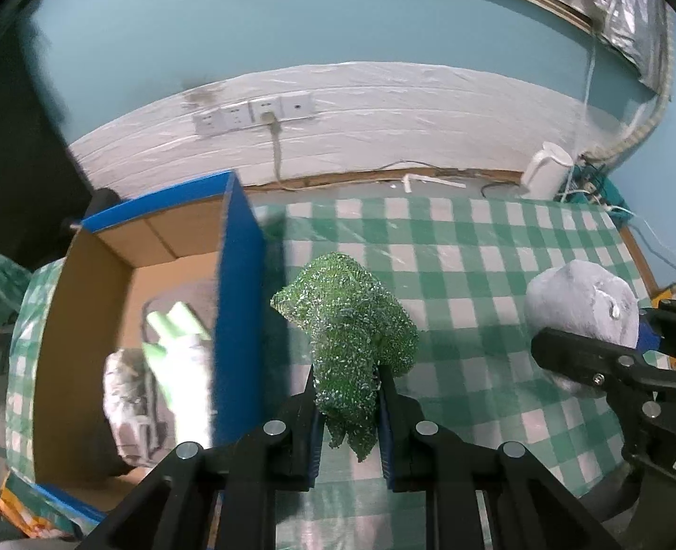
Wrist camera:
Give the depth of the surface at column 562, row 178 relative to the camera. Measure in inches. About 27.7 inches from the camera.
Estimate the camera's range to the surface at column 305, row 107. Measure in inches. Approximately 28.1 inches.
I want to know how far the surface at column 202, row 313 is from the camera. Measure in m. I'd say 0.264 metres.
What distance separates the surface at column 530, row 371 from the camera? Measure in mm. The camera is 258 millimetres from the surface at column 530, row 371.
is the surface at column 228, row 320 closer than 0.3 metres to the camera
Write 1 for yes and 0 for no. 1
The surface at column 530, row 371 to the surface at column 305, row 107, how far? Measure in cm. Around 79.3 centimetres.
